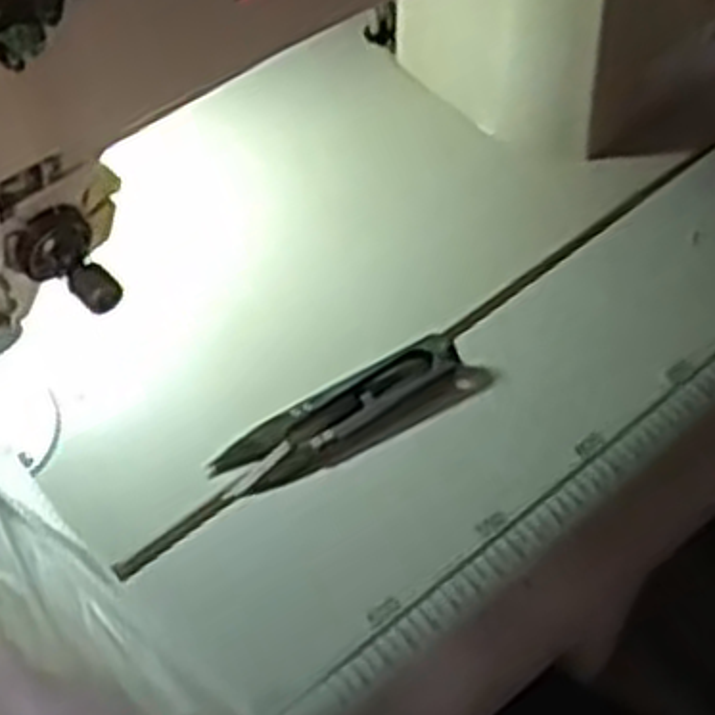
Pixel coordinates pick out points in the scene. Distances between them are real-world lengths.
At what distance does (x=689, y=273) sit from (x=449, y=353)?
11.1 centimetres

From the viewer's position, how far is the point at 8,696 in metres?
0.401

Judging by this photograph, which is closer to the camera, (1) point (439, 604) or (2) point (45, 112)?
(2) point (45, 112)

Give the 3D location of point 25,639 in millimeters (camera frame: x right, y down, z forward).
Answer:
(-98, 83, 424)

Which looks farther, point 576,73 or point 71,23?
point 576,73

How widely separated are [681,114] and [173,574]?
1.021 ft

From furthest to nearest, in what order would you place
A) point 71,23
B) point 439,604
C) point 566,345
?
point 566,345
point 439,604
point 71,23

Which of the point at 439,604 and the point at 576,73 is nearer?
the point at 439,604

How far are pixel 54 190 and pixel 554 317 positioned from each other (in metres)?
0.226

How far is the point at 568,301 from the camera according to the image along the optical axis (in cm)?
56.8

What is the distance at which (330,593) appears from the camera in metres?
0.497

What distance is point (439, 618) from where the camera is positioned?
492 millimetres

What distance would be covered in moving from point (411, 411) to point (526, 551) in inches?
2.75

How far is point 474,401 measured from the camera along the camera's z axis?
0.543 m

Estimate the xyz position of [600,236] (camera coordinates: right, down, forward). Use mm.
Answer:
(103, -52, 597)

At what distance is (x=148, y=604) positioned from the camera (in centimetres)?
47.5

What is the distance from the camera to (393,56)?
66.7 cm

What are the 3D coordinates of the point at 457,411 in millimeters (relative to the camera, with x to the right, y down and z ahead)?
(38, 20, 541)

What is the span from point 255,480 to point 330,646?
70 millimetres

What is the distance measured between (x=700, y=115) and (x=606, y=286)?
0.110m

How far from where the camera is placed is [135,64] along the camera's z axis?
0.406 m

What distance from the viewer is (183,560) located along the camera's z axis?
485 mm

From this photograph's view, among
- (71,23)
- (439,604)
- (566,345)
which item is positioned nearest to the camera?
(71,23)
